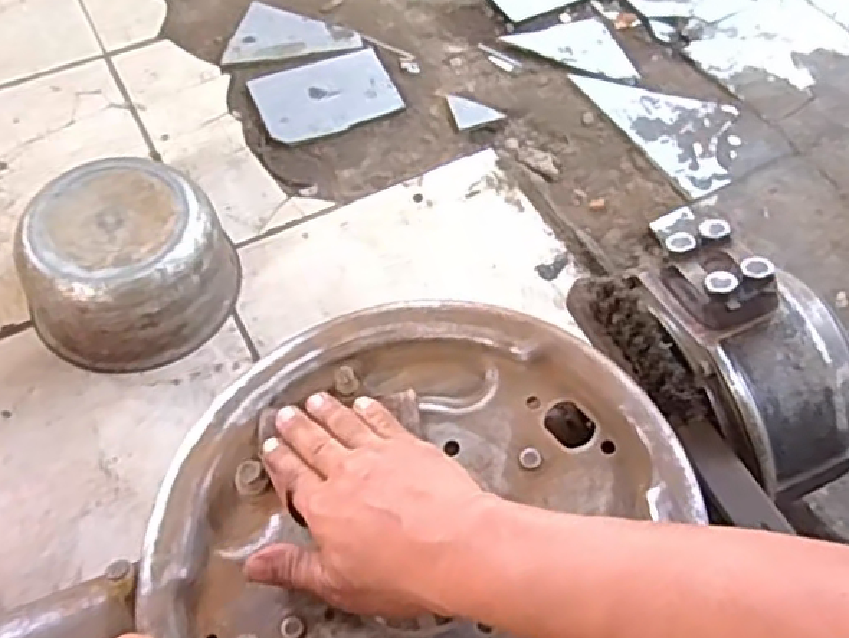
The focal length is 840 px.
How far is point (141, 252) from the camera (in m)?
0.86
